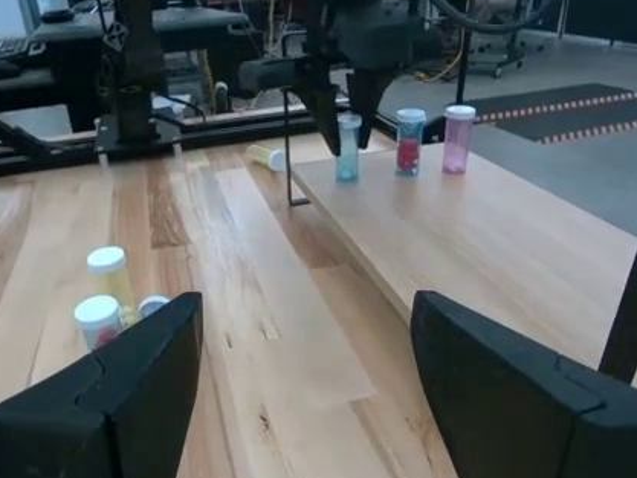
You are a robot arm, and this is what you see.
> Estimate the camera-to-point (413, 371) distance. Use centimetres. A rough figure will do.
33 cm or so.
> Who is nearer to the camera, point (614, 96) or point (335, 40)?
Should be point (335, 40).
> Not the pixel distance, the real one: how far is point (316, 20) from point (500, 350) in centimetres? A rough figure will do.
That's roughly 39 cm.
